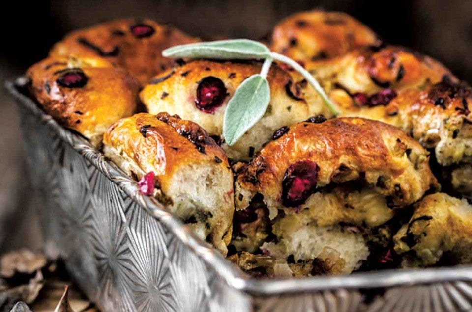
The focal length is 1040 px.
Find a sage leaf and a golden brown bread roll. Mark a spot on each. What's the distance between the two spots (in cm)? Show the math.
Sage leaf: pixel (220, 50), depth ≈ 32.4 cm
Golden brown bread roll: pixel (328, 188), depth ≈ 31.0 cm
Difference across the image ≈ 5.4 cm
Depth difference = 32.4 - 31.0 = 1.4 cm
Total distance = √(difference across the image² + depth difference²) = √(5.4² + 1.4²) = 5.6 cm
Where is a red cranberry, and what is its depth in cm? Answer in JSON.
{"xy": [299, 183], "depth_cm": 29.6}
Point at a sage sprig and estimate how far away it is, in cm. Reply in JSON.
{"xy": [250, 88], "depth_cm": 31.3}
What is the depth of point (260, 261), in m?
0.306
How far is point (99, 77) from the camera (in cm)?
34.0
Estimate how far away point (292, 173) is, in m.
0.297
